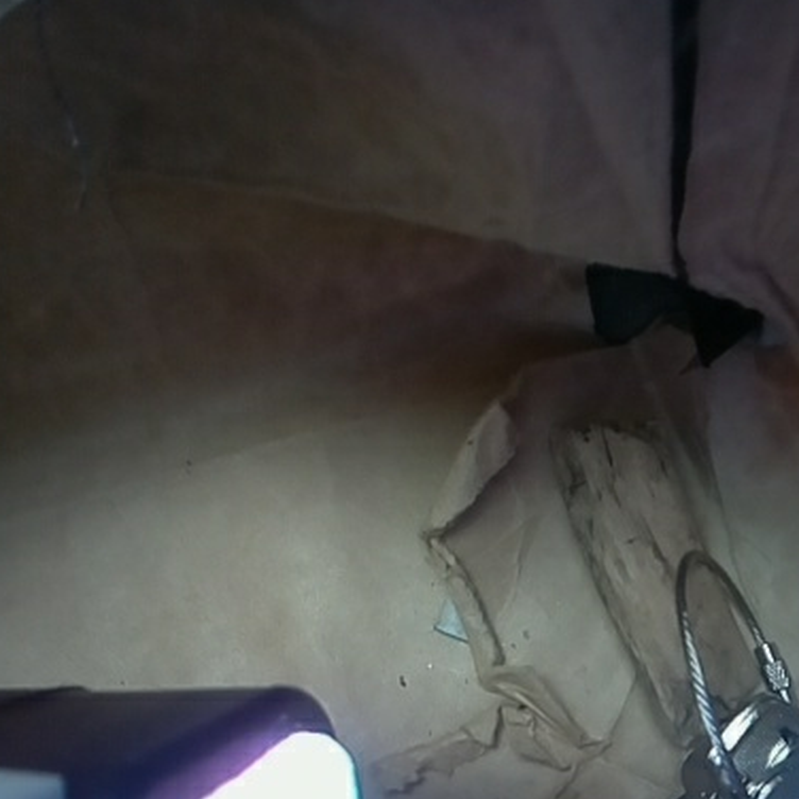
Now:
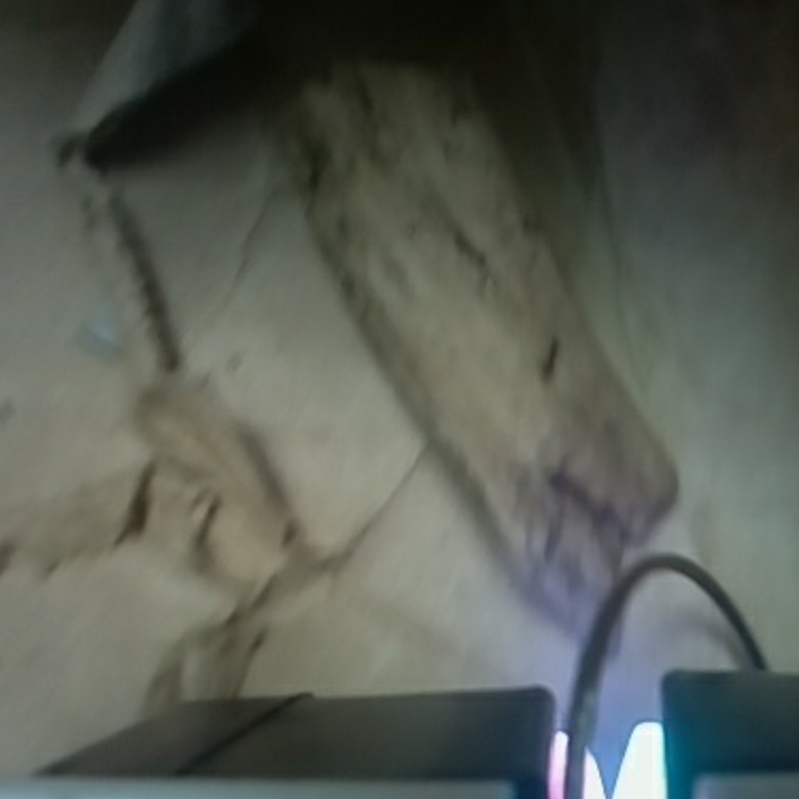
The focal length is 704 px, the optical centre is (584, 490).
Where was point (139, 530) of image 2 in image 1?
[496, 744]
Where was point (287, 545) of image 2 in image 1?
[582, 744]
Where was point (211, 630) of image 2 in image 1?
[553, 797]
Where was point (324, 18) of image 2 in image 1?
[544, 413]
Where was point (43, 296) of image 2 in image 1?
[407, 608]
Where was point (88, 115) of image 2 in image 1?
[439, 519]
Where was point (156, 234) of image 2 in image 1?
[468, 564]
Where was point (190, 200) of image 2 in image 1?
[484, 540]
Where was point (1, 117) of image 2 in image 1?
[343, 486]
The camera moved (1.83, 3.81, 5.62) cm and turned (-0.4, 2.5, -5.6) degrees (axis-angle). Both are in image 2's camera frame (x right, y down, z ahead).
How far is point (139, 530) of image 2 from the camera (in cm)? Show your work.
Match in image 1: (496, 744)
Lens distortion: too large to triangulate
Depth ≈ 6.7 cm
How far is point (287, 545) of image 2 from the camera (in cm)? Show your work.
Match in image 1: (582, 744)
Lens distortion: small
With the camera's turn undone = (582, 744) rotated by (0.4, -2.5, 5.6) degrees = (527, 736)
Shift in x = 527 − 287 = 240 px
Pixels from centre = 527 − 584 = -57 px
Depth = (focal length × move right − pixels from centre × move ahead) / shift = (704 × 1.83 − (-57) × 5.62) / 240 = (1288.32 − (-320.34)) / 240 = 1608.66 / 240 = 6.7 cm
